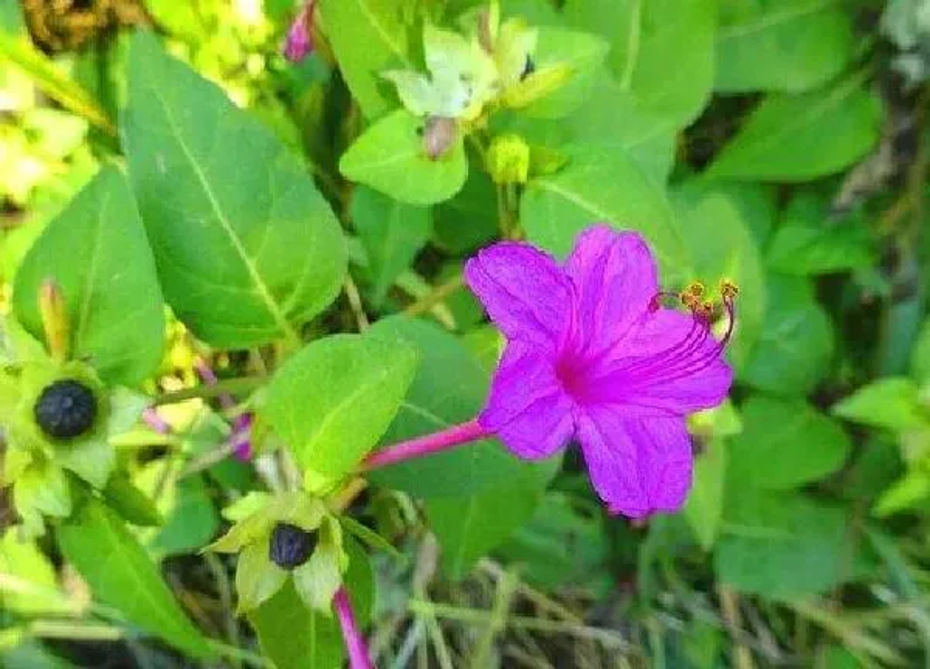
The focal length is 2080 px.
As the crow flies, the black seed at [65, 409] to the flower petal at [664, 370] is 7.2 centimetres.
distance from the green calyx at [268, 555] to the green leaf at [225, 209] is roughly 4.7 centimetres
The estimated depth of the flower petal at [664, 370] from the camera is 23.7 centimetres.
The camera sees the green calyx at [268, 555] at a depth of 24.8 centimetres.
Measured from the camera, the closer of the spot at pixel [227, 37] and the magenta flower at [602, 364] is the magenta flower at [602, 364].
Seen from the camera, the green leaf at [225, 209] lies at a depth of 26.8 centimetres.
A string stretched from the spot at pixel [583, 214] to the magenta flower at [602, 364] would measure 5.1 centimetres.
